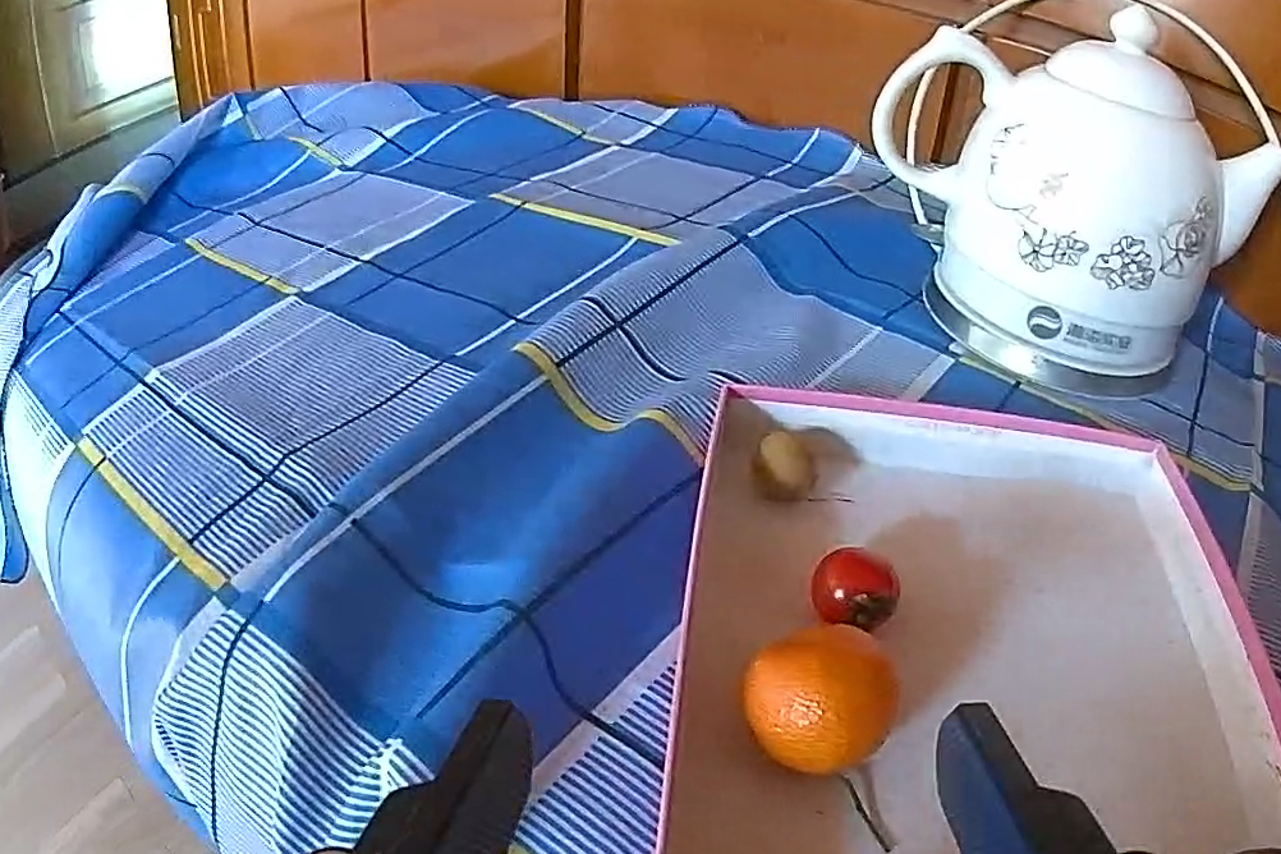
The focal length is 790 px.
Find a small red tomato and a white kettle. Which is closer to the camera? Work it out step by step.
Small red tomato: at (854, 587), depth: about 23.4 cm
White kettle: at (1089, 194), depth: about 31.9 cm
Comparison: 23.4 < 31.9
Answer: small red tomato
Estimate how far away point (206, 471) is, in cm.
27.8
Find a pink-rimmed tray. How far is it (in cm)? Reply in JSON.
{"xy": [1068, 587], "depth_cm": 26.9}
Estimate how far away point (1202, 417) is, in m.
0.371
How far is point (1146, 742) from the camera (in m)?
0.220
